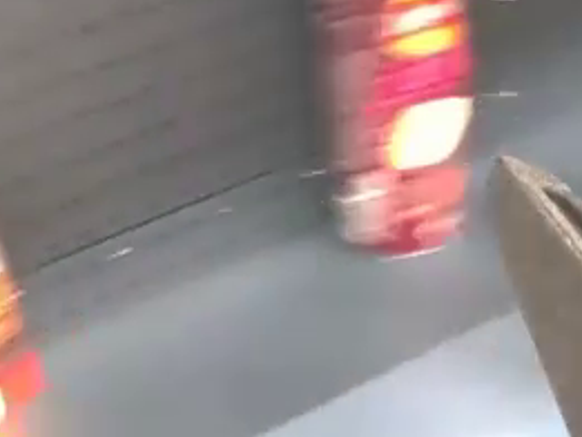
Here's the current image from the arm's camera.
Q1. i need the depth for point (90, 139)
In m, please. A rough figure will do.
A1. 0.43 metres

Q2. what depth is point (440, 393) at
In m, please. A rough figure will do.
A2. 0.39 metres

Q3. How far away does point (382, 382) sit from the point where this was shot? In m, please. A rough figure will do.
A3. 0.40 metres

